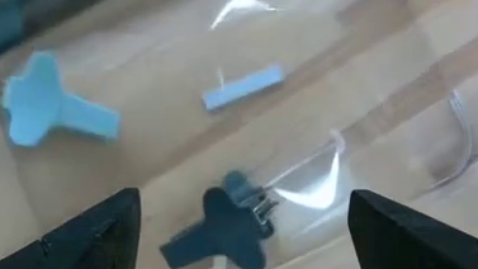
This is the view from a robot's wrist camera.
Which side would I find the light blue staple remover at pixel <55, 112> on relative to my fingers, left or right?
left

How far does the hand have to reach forward to get level with the light blue staple remover at pixel <55, 112>? A rough figure will do.
7 cm

Please give the three-axis offset from the jaws to the dark blue staple remover at pixel <225, 230>. A rough figure will do.
0 cm to the left, then 3 cm down, then 5 cm forward

